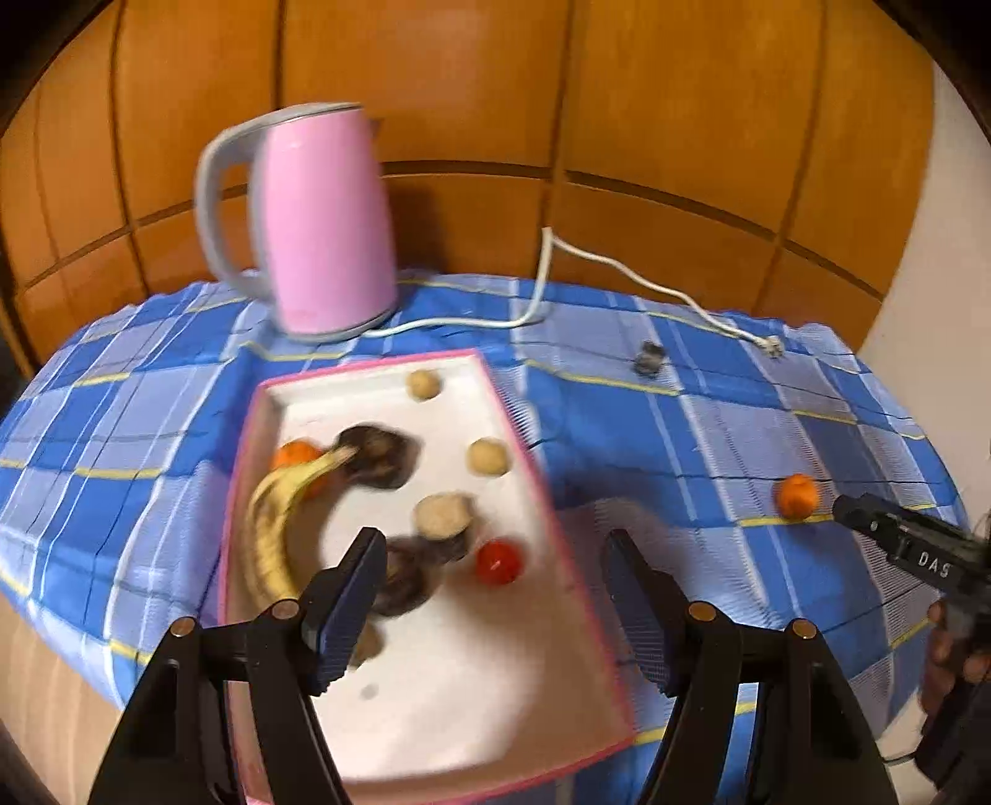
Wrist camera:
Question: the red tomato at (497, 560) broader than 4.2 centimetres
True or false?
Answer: False.

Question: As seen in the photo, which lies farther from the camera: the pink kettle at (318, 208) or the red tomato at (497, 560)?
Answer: The pink kettle.

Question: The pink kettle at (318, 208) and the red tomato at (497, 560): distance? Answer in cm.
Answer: 31.9 centimetres.

